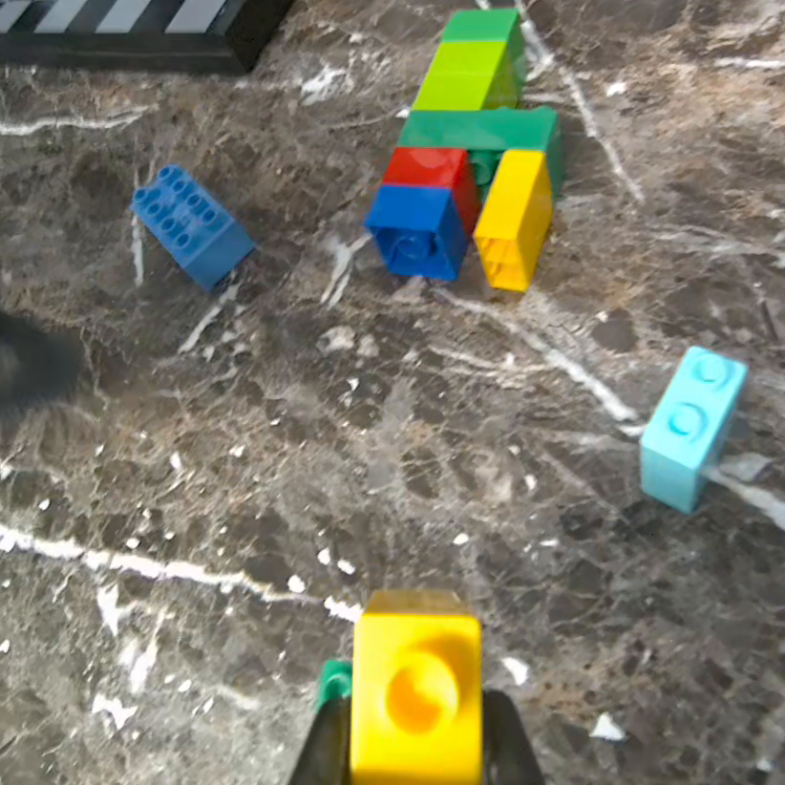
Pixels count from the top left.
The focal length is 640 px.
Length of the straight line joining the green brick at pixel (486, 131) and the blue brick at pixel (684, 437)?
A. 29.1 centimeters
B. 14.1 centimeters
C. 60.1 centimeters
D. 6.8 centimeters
B. 14.1 centimeters
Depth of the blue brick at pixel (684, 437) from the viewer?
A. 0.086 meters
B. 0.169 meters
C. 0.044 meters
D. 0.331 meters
B. 0.169 meters
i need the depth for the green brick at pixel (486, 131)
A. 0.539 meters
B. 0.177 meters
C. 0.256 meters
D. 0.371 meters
C. 0.256 meters
